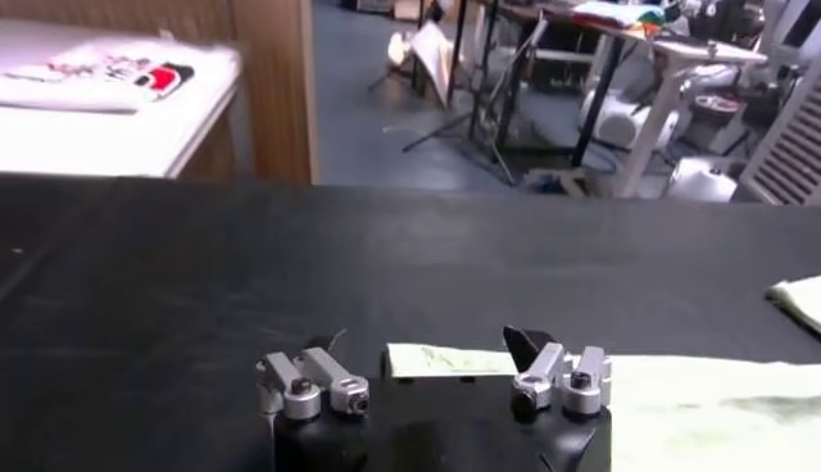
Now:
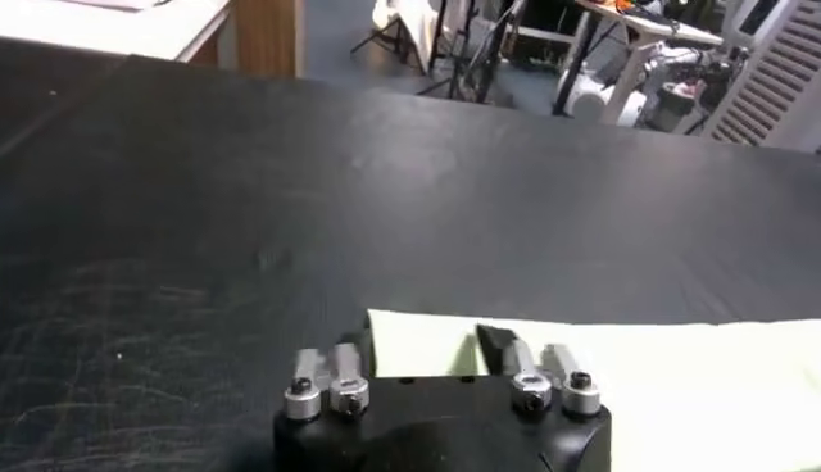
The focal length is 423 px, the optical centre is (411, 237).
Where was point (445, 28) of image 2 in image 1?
[462, 58]
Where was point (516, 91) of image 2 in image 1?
[538, 117]
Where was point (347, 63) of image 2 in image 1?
[364, 101]
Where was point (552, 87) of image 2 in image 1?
[576, 110]
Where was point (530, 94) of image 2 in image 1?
[553, 118]
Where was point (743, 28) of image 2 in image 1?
[788, 41]
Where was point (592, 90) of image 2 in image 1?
[619, 111]
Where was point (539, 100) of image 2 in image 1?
[564, 125]
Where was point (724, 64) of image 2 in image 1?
[771, 85]
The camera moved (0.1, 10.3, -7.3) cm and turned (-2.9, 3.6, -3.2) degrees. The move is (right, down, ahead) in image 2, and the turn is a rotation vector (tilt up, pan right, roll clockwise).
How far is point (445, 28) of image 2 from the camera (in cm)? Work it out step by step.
In image 1: (462, 58)
Lens distortion: small
Corrected for the turn = (462, 58) rotated by (2.9, -3.6, 3.2) degrees = (447, 36)
Shift in y = 36 - 28 = 8 px, too small to triangulate
Depth by eye ≈ 317.7 cm
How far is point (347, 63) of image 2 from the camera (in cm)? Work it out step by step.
In image 1: (364, 101)
Lens distortion: small
Corrected for the turn = (364, 101) rotated by (2.9, -3.6, 3.2) degrees = (344, 72)
Shift in y = 72 - 63 = 9 px, too small to triangulate
Depth by eye ≈ 294.3 cm
